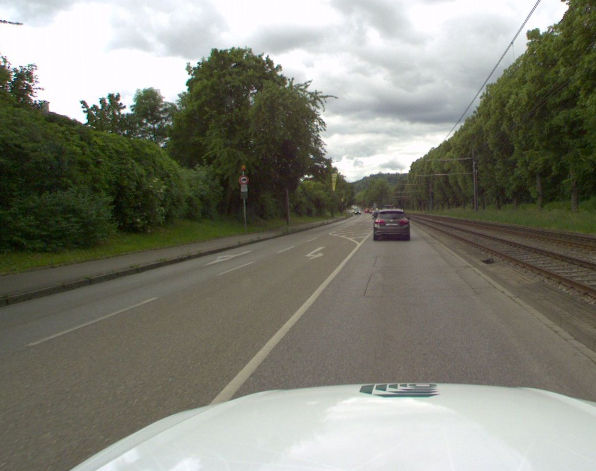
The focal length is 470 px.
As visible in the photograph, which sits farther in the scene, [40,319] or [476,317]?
[40,319]

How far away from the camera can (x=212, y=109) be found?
43939 millimetres

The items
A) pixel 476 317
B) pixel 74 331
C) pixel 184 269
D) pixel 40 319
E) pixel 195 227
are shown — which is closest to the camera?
pixel 476 317

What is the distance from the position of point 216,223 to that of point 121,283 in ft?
69.9

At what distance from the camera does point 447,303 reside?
723 cm

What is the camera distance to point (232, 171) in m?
36.2

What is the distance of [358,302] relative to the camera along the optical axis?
7.75m

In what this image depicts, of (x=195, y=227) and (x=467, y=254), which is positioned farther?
(x=195, y=227)

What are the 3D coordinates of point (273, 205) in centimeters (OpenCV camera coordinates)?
(-199, -304, 4848)

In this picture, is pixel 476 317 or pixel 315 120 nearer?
pixel 476 317

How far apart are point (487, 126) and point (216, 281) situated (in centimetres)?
4198

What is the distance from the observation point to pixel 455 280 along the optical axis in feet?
31.0

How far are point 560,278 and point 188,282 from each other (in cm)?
816

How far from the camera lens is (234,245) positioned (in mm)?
23683

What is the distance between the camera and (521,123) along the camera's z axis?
107 feet

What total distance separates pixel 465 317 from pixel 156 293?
6399mm

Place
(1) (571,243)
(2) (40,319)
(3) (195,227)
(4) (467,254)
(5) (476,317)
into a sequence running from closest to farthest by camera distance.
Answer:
1. (5) (476,317)
2. (2) (40,319)
3. (4) (467,254)
4. (1) (571,243)
5. (3) (195,227)

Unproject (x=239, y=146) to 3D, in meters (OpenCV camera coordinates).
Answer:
(-4.19, -6.88, 37.87)

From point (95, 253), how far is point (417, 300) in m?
13.8

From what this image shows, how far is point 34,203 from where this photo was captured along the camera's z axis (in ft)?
55.0

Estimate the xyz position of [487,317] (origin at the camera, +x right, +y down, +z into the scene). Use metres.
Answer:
(2.61, 1.13, 6.18)

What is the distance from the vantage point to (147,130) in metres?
53.5

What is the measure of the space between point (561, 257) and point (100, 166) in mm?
17904
